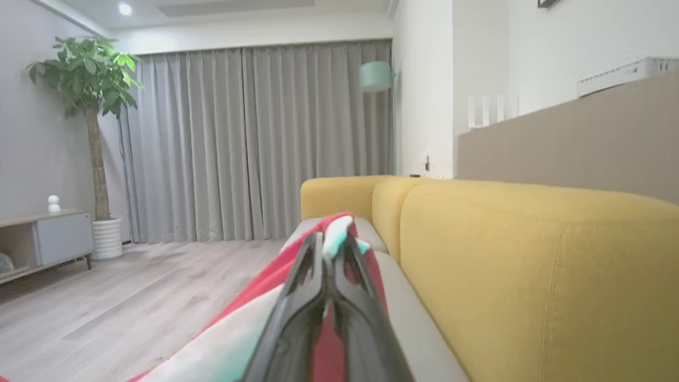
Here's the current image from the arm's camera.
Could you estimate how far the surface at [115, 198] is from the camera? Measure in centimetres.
347.3

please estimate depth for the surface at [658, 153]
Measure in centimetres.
64.9

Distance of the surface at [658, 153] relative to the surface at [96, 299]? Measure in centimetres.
258.5

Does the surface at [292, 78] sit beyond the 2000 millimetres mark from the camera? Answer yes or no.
yes

